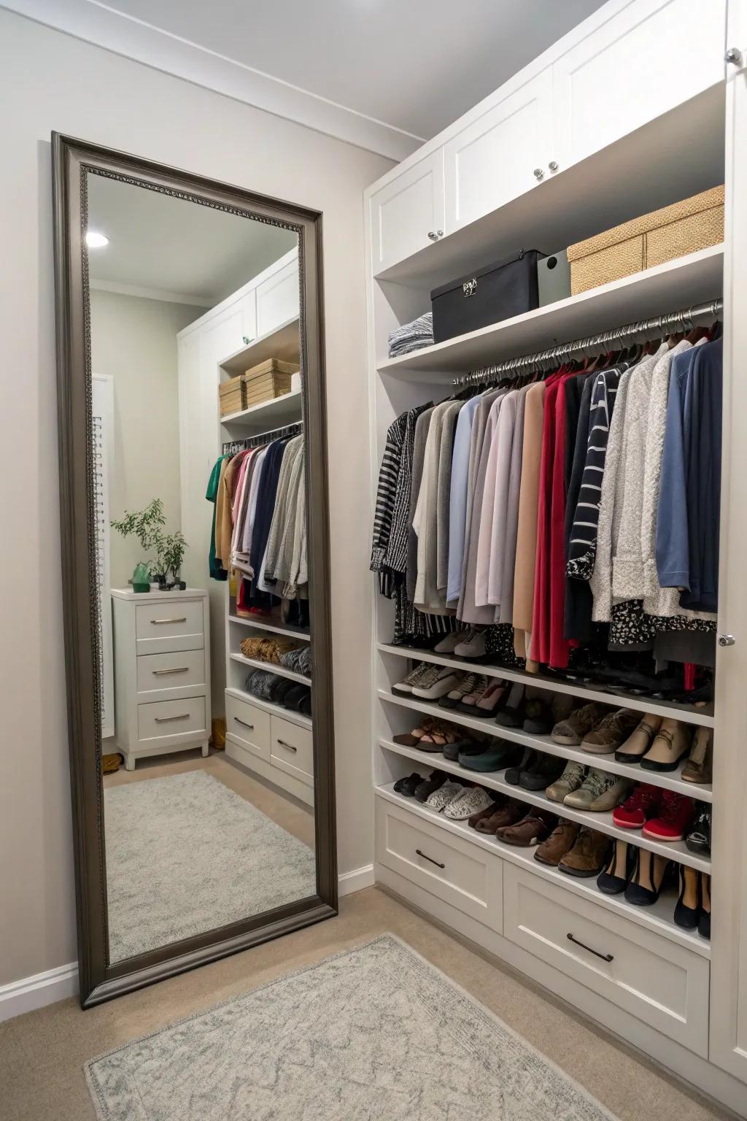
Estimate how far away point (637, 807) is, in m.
1.809
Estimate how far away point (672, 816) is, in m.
1.719
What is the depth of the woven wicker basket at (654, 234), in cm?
164.7
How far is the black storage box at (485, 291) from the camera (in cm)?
207.6
